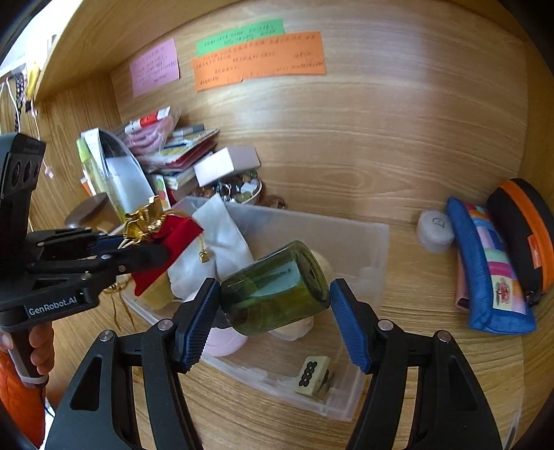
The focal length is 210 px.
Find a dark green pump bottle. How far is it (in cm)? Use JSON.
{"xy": [281, 289], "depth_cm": 9.8}
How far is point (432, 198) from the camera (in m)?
0.251
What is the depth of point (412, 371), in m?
0.133
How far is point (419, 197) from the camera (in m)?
0.260
